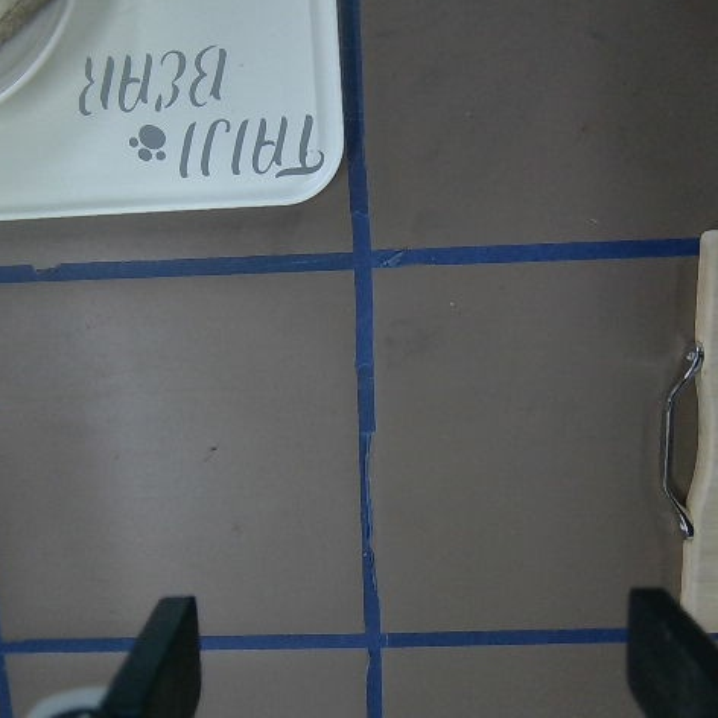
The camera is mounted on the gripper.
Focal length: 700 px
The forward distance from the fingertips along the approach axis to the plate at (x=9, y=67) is 24.5 cm.
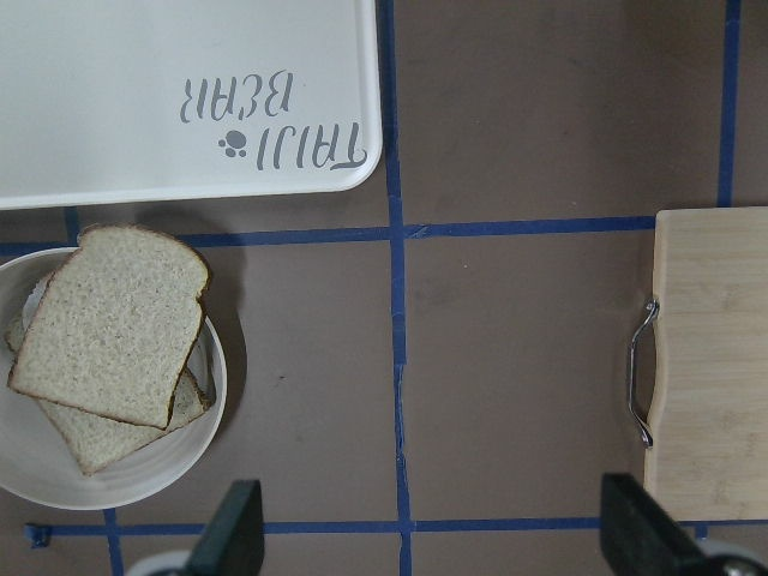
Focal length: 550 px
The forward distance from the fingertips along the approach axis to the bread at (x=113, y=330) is 23.1 cm.
